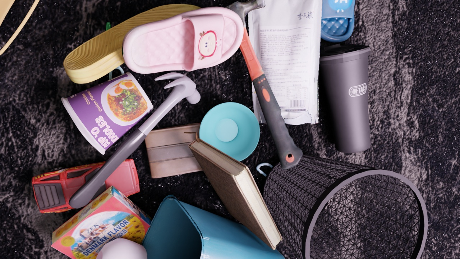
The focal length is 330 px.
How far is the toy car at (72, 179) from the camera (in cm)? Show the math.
Opposite edges: (34, 197), (137, 173)
True span parallel to the image plane ~ 20.6 cm
Apparent span = sqrt((137 - 34)**2 + (197 - 173)**2) = 106 px
Depth = focal length * true span / apparent span = 330 * 20.6 / 106 = 64.1 cm
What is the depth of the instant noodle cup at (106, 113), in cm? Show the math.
Opposite edges: (78, 129), (140, 86)
True span parallel to the image plane ~ 13.8 cm
Apparent span = sqrt((140 - 78)**2 + (129 - 86)**2) = 75 px
Depth = focal length * true span / apparent span = 330 * 13.8 / 75 = 60.7 cm
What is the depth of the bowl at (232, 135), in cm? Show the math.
Opposite edges: (206, 113), (258, 143)
True span parallel to the image plane ~ 12.2 cm
Apparent span = sqrt((258 - 206)**2 + (143 - 113)**2) = 60 px
Depth = focal length * true span / apparent span = 330 * 12.2 / 60 = 67.1 cm
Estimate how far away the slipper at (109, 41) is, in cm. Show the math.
Opposite edges: (70, 79), (194, 5)
True span parallel to the image plane ~ 26.1 cm
Apparent span = sqrt((194 - 70)**2 + (79 - 5)**2) = 144 px
Depth = focal length * true span / apparent span = 330 * 26.1 / 144 = 59.8 cm
